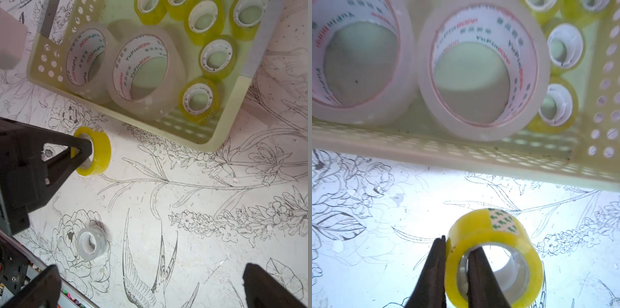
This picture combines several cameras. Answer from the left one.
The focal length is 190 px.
Between the small colourless roll at column 99, row 250 and the yellow roll at column 101, row 153, what's the distance?
A) 93 millimetres B) 155 millimetres
=> B)
need width of the small colourless roll at column 99, row 250
A) 93 millimetres B) 50 millimetres C) 171 millimetres
=> B)
Of the small colourless roll at column 99, row 250 and the yellow roll at column 101, row 153, which has the smaller depth?
A) the small colourless roll B) the yellow roll
=> B)
